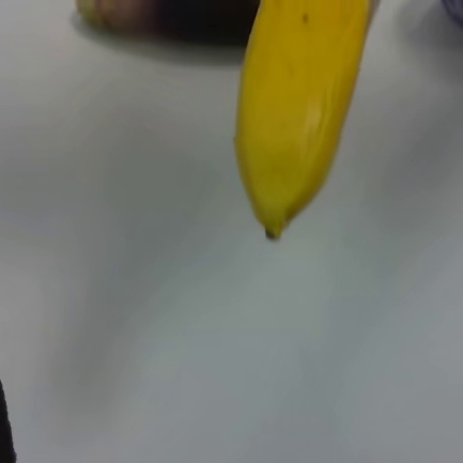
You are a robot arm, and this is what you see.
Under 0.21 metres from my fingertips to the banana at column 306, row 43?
yes
